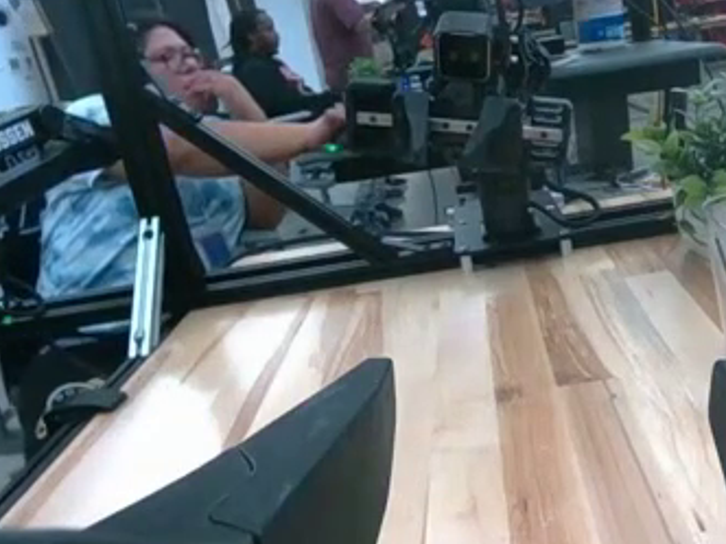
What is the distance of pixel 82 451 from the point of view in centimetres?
55.7

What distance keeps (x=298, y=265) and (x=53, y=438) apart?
32.7 cm

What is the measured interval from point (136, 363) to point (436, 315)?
0.281 metres

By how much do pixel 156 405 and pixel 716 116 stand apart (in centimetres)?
53.9

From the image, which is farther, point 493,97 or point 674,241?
point 674,241

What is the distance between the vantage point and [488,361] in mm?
542

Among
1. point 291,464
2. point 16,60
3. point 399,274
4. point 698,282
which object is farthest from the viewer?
point 16,60

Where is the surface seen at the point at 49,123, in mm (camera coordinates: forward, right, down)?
(885, -354, -172)

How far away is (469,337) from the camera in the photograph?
0.594m

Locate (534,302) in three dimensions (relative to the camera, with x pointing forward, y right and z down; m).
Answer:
(0.628, 0.156, 0.028)

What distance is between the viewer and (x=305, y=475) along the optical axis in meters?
0.071

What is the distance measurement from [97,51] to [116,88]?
0.037m

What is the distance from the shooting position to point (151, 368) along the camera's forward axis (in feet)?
2.232

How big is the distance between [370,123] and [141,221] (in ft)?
1.003

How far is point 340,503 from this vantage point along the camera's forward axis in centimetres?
8.1

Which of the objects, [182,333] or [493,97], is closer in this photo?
[493,97]

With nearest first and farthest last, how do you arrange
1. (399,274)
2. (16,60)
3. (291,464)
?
(291,464)
(399,274)
(16,60)

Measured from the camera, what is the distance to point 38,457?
563mm

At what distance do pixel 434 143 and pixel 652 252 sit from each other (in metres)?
0.264

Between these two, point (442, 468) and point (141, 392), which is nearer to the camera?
point (442, 468)

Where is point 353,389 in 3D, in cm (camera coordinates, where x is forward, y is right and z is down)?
(9.5, -0.1, 1.5)

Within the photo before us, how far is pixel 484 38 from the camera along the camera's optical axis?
547 millimetres

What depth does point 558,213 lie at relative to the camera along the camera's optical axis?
775 mm
